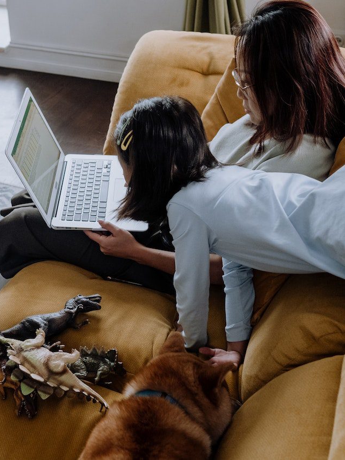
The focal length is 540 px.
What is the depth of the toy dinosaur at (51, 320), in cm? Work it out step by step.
Edges: (4, 337), (100, 295)
Real size ~ 27.9 cm
Apparent size = sqrt((100 - 4)**2 + (337 - 295)**2) = 105 px
Depth = focal length * real size / apparent size = 540 * 27.9 / 105 = 143.5 cm
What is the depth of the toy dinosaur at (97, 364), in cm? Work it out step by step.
Edges: (68, 367), (124, 367)
Real size ~ 14.3 cm
Apparent size = 124 - 68 = 56 px
Depth = focal length * real size / apparent size = 540 * 14.3 / 56 = 137.9 cm
